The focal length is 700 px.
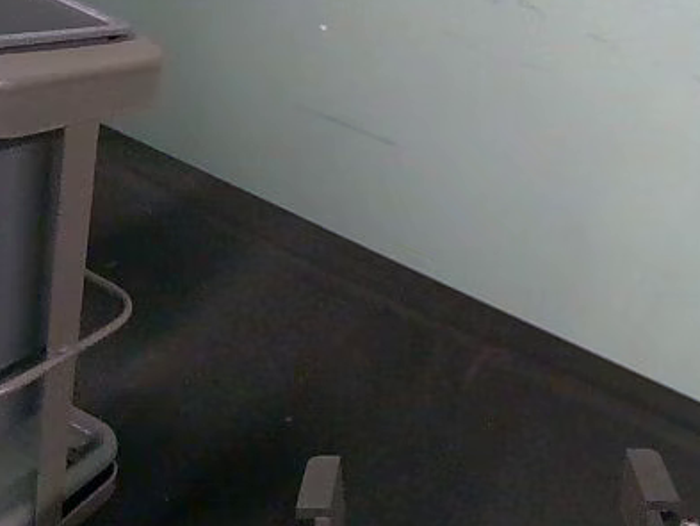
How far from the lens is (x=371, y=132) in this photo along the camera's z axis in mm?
751

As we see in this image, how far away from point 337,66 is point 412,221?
0.609 ft

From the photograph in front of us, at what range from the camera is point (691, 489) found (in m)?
0.334

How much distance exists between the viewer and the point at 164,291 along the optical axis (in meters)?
0.369

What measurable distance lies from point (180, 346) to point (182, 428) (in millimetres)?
47

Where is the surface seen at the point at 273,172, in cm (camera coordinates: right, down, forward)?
(-8.7, -10.6, 82.6)

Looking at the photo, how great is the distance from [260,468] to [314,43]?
1.768ft

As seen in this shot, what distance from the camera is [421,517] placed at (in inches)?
11.42

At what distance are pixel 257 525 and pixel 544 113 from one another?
0.509m

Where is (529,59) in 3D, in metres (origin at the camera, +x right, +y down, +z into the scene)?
(0.173, -0.195, 0.648)

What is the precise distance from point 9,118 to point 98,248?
25.7cm

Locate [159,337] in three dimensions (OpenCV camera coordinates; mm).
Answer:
(-88, 34, 343)

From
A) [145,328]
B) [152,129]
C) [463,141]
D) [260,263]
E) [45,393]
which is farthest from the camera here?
[152,129]

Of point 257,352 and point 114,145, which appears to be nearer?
point 257,352

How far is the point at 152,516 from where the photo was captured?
0.274 meters

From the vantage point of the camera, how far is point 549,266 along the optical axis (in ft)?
2.388

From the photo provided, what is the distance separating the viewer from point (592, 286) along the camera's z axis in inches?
28.19

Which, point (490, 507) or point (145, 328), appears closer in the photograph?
point (490, 507)

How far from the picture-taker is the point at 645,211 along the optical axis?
660mm

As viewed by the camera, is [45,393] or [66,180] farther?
[45,393]

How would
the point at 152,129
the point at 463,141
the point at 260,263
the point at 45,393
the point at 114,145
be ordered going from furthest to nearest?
the point at 152,129 → the point at 463,141 → the point at 114,145 → the point at 260,263 → the point at 45,393

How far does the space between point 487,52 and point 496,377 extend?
15.79 inches

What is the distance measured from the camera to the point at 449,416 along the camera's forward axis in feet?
1.106
